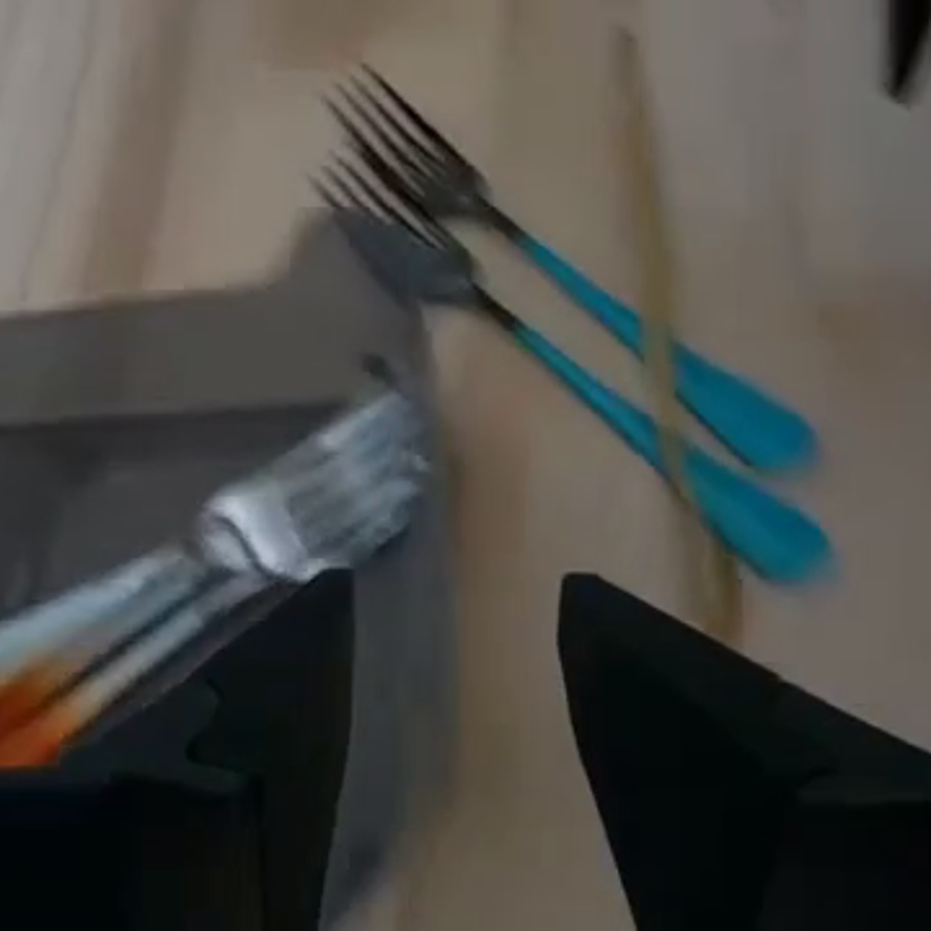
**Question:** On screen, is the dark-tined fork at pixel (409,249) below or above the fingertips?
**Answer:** Above.

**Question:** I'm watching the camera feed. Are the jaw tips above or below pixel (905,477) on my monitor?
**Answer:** Below.

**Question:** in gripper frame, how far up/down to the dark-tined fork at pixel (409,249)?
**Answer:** Up: 3.3cm.

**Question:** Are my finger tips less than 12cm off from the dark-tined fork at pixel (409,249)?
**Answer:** Nope.

